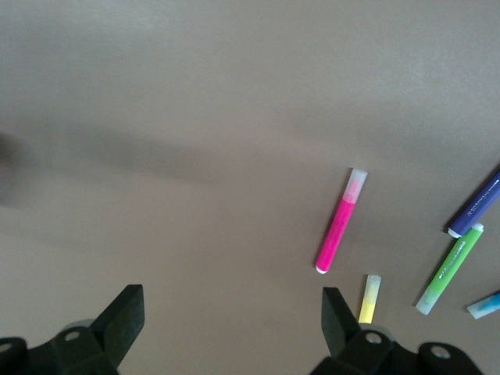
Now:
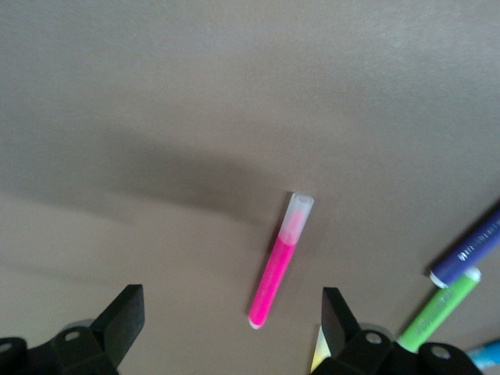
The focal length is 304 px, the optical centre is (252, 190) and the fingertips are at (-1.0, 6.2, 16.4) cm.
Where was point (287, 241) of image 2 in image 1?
[349, 200]
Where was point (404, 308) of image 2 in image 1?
[430, 259]
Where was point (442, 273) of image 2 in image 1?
[457, 227]
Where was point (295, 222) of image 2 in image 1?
[355, 187]
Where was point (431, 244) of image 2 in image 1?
[447, 207]
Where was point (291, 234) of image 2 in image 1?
[352, 195]
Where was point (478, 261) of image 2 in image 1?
[481, 218]
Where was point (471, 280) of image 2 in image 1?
[477, 231]
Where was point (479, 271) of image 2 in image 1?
[482, 225]
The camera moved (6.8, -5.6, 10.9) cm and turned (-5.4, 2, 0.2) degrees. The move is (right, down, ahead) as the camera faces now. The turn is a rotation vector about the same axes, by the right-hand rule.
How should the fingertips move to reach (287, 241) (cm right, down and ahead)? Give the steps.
In image 1: (349, 200)
Lens distortion: small
Corrected for the turn = (349, 200) rotated by (5.4, -2, -0.2) degrees = (338, 171)
Shift in y = 171 - 241 = -70 px
Pixels from centre = 171 - 190 = -19 px
Depth = (focal length × move down - pixels from centre × move ahead) / shift = (304 × (-5.6) - (-19) × 10.9) / (-70) = (-1702.4 - (-207.1)) / (-70) = -1495.3 / (-70) = 21.4 cm
Right of the camera = (x - centre x) × depth / focal length = (287 - 252) × 21.4 / 304 = 2.5 cm
Down from the camera = (y - centre y) × depth / focal length = (241 - 190) × 21.4 / 304 = 3.6 cm
Offset = (right, down, depth) - fingertips = (2.5, 3.6, 21.4) - (-1.0, 6.2, 16.4) = (3.5, -2.6, 5.0) cm
Would the fingertips close on that exact spot? no
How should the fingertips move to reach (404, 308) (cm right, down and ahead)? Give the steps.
In image 1: (430, 259)
Lens distortion: small
Corrected for the turn = (430, 259) rotated by (5.4, -2, -0.2) degrees = (413, 228)
Shift in y = 228 - 308 = -80 px
Pixels from centre = 228 - 190 = 38 px
Depth = (focal length × move down - pixels from centre × move ahead) / shift = (304 × (-5.6) - 38 × 10.9) / (-80) = (-1702.4 - 414.2) / (-80) = -2116.6 / (-80) = 26.5 cm
Right of the camera ≈ 13.5 cm
Down from the camera ≈ 10.3 cm
Offset = (right, down, depth) - fingertips = (13.5, 10.3, 26.5) - (-1.0, 6.2, 16.4) = (14.5, 4.1, 10.1) cm
Would the fingertips close on that exact spot? no
